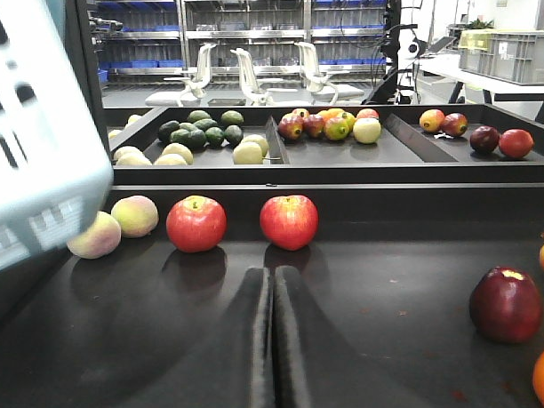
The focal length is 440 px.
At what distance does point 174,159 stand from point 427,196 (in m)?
0.542

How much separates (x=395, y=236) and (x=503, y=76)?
175.7 cm

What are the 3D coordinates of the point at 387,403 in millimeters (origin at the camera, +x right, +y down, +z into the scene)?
(16, 28, 63)

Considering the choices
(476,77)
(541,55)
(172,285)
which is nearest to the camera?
(172,285)

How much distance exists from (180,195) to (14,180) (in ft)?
1.993

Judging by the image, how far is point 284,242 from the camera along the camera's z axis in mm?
716

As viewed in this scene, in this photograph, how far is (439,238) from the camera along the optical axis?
30.66 inches

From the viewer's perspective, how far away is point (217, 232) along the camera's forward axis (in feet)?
2.355

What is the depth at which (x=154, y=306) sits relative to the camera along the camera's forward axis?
60.1 cm

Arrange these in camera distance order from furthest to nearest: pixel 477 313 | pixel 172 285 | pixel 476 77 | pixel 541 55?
pixel 476 77
pixel 541 55
pixel 172 285
pixel 477 313

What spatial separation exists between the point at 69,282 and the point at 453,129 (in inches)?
46.48

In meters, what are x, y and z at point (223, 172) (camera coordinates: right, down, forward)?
(-0.103, -0.065, 0.924)

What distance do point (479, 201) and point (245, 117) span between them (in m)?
0.963

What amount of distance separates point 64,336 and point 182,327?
142 millimetres

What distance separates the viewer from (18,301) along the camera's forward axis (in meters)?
0.616

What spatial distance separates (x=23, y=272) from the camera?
0.644 metres

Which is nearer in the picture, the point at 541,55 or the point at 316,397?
the point at 316,397

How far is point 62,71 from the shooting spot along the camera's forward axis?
0.228 m

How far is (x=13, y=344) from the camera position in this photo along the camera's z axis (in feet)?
1.750

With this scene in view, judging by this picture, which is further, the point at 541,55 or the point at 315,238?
the point at 541,55

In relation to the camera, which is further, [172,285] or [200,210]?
[200,210]

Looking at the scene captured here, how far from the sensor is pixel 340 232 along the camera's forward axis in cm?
80.5

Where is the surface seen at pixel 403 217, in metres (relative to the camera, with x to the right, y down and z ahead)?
(0.249, 0.026, 0.842)
